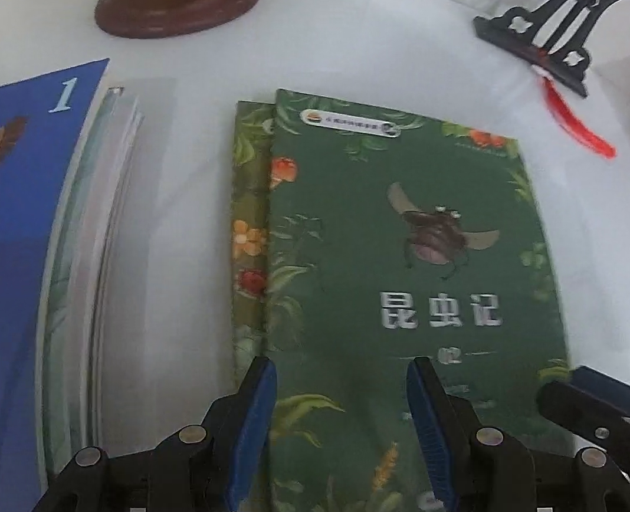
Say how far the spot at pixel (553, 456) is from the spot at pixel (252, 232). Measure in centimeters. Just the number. 14.4
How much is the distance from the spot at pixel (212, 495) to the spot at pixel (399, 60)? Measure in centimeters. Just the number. 28.4
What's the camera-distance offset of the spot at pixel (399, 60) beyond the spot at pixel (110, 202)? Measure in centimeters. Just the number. 10.2
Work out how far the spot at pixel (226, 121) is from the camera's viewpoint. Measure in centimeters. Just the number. 19.1
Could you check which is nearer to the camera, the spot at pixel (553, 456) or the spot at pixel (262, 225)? spot at pixel (553, 456)
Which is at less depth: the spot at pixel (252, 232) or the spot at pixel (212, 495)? spot at pixel (212, 495)
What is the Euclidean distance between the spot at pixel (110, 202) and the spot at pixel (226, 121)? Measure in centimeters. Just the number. 8.2
